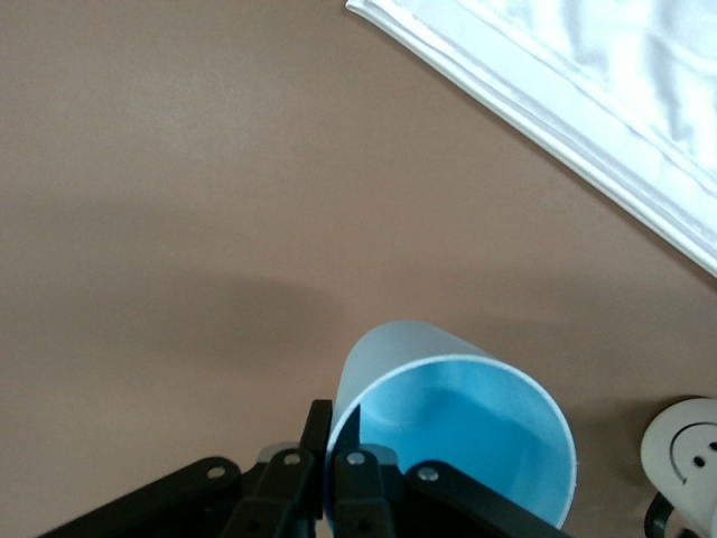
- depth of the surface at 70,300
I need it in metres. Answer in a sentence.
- The depth is 0.343 m.
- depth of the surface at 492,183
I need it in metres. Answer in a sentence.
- The depth is 0.329 m.
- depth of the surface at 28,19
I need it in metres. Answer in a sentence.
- The depth is 0.314 m.
